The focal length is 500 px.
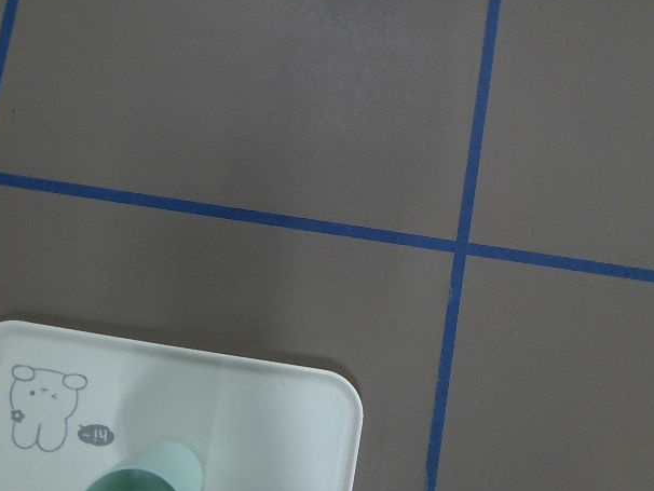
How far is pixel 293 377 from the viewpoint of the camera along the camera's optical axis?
397mm

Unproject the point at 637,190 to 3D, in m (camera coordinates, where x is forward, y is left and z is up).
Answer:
(0.420, -0.260, 0.046)

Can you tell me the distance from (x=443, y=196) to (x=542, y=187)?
0.084m

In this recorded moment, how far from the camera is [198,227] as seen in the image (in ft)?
1.328

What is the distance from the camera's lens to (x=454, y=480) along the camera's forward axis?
40.0cm

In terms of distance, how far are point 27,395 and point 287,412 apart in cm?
20.5

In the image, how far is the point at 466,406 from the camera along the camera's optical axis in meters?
0.404

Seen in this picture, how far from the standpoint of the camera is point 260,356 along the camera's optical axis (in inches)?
15.77

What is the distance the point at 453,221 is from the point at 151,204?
248 millimetres

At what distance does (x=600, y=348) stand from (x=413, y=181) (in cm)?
20.5

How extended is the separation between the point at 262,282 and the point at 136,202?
12.2cm

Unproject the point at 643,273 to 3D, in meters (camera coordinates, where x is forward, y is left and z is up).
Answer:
(0.418, -0.264, -0.023)

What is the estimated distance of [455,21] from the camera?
16.65 inches

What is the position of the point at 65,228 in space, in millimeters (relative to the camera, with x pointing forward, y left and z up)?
(400, 212, 14)

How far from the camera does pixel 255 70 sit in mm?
414

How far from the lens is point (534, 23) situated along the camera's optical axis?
42.5 cm

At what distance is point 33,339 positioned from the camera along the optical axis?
0.391m

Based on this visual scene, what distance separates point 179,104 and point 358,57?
154 millimetres
